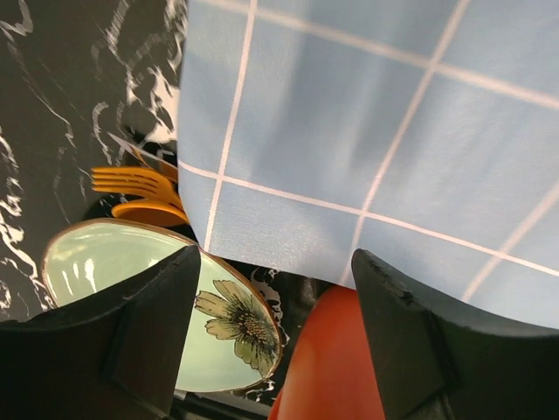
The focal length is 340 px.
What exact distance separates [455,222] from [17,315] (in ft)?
1.422

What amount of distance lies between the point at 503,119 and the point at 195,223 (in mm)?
166

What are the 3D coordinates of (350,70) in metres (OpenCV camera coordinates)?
(0.032, -0.066, 0.156)

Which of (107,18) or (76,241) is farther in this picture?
(76,241)

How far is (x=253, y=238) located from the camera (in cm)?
19.5

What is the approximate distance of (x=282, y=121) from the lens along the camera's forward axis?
0.578ft

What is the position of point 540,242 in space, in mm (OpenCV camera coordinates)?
(142, 16, 184)

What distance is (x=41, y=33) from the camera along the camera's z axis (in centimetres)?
17.9

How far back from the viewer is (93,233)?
22.6cm

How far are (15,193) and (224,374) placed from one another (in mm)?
225

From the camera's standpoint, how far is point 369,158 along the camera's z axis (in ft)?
0.585

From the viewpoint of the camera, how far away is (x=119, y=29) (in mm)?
168

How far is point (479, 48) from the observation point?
0.461ft

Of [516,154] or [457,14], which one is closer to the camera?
[457,14]

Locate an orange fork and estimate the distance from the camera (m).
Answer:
[131, 182], 0.213 m

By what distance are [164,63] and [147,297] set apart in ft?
0.427

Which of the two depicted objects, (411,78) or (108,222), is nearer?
(411,78)

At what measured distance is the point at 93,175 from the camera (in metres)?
0.202
